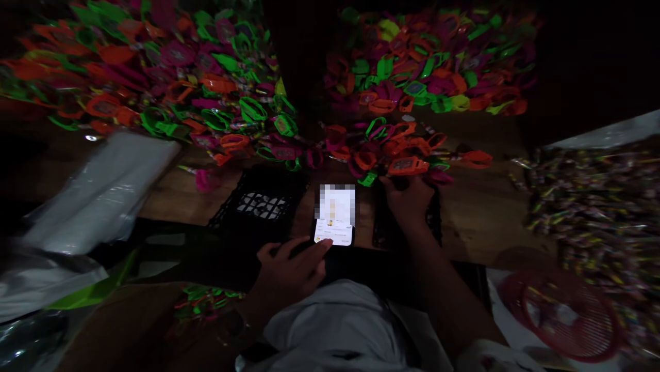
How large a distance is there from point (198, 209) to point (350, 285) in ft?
1.132

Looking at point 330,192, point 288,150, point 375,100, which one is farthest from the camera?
point 375,100

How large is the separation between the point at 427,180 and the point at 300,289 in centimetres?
33.9

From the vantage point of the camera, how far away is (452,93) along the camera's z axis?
389mm

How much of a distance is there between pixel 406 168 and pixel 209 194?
1.189ft

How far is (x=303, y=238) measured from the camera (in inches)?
10.24

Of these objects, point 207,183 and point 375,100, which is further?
point 375,100

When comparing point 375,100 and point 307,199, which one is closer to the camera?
point 307,199

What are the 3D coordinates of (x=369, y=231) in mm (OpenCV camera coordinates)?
(82, 110, 301)

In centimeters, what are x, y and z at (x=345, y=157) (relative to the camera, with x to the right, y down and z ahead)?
(4.2, -7.8, 32.9)

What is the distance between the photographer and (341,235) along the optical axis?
0.289 m

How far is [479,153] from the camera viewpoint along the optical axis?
0.342 meters

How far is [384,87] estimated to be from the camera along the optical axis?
1.265 feet

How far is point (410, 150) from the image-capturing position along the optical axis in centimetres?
35.4

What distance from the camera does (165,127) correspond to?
0.297 metres

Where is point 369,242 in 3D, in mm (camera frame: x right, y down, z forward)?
(81, 133, 294)

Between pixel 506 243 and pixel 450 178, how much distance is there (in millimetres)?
192

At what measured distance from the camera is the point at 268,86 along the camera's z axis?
327 millimetres

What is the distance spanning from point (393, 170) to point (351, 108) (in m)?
0.249

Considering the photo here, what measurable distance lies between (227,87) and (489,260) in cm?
65.7

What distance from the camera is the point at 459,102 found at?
385mm

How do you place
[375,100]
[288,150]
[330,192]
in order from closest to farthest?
[288,150]
[330,192]
[375,100]
